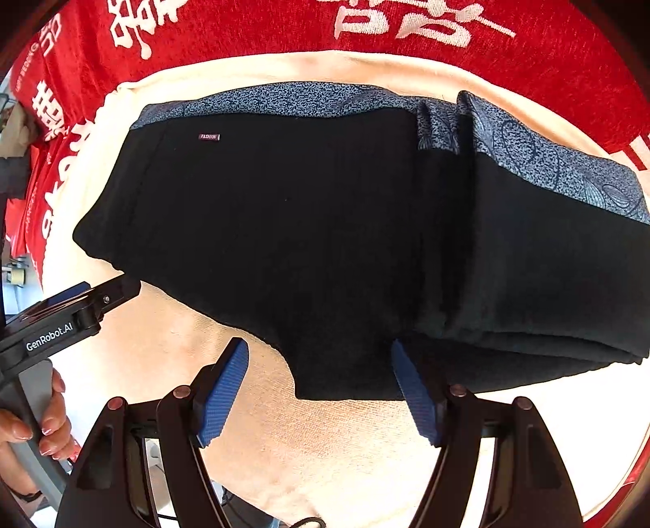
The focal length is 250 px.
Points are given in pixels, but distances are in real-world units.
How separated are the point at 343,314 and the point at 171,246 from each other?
5.88 inches

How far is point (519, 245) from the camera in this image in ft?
0.337

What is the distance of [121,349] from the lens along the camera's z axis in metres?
0.207

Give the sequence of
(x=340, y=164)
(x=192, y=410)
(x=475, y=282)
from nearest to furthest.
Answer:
1. (x=192, y=410)
2. (x=475, y=282)
3. (x=340, y=164)

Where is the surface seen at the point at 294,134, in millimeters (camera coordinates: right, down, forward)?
(-18, -107, 164)

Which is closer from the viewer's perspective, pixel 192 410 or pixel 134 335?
pixel 192 410

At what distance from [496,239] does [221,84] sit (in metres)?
0.302

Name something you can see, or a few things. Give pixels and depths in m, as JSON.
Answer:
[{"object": "blue patterned waistband", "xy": [293, 100], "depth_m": 0.165}, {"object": "black pants", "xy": [284, 228], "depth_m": 0.156}]

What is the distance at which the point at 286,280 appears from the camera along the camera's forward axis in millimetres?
151

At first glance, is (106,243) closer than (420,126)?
No

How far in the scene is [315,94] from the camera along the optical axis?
0.160 meters

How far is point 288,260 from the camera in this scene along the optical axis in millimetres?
152

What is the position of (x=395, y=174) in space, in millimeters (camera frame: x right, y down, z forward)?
(47, -64, 139)

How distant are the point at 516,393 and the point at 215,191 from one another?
261 mm

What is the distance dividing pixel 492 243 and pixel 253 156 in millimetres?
170

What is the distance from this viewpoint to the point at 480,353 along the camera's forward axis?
0.375 feet

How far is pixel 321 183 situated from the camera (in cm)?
15.3

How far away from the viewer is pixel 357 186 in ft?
0.481
